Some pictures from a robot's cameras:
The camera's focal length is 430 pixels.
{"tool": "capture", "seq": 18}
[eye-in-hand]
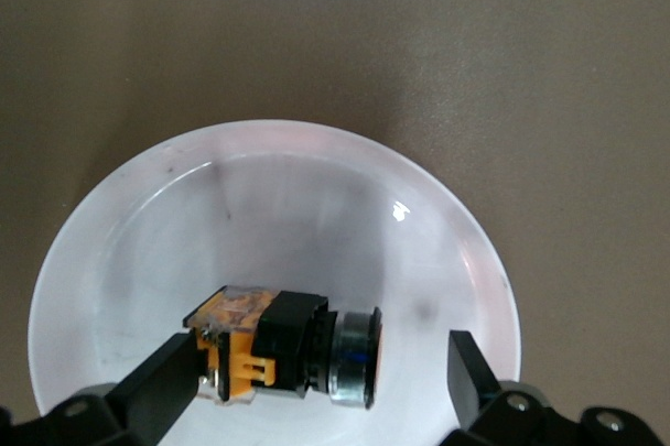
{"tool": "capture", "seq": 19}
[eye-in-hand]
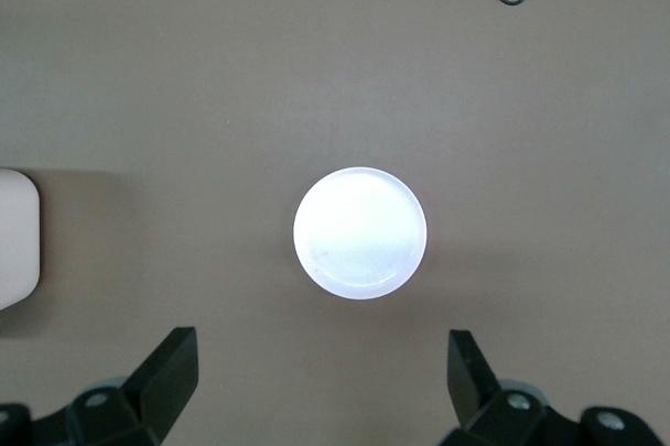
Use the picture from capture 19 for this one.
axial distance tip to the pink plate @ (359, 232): 44.4 cm
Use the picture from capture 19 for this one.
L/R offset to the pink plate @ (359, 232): 2.2 cm right
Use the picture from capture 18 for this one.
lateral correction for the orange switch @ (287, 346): Left
